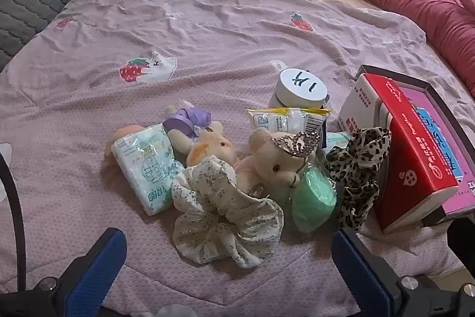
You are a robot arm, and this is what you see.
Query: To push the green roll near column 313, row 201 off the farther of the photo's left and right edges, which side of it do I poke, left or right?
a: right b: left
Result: a
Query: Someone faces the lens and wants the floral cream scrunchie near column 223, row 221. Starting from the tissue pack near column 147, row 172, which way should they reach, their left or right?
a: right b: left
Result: b
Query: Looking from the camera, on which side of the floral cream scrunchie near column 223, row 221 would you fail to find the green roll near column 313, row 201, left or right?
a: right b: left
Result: b
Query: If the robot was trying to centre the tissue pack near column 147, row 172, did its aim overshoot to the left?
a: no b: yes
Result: a
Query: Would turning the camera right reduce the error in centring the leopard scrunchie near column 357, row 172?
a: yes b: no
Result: a
